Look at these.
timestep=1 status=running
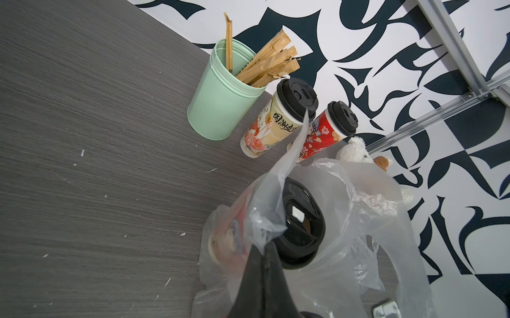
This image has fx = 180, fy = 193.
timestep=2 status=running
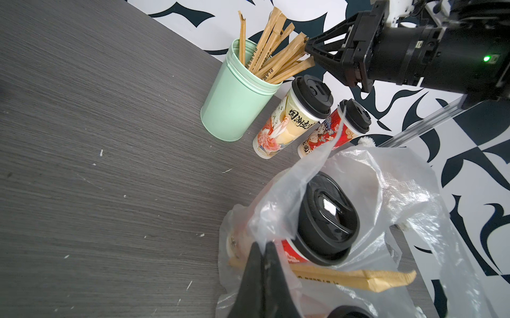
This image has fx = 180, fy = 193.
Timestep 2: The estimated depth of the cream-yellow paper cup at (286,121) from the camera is 12.7in.
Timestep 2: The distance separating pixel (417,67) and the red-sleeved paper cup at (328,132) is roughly 9.0in.
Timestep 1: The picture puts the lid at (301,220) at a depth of 6.9in.
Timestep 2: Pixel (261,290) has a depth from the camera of 2.7in.
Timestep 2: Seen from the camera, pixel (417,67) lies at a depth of 7.5in.
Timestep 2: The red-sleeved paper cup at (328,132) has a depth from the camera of 16.4in.
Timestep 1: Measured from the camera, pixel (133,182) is 10.4in away.
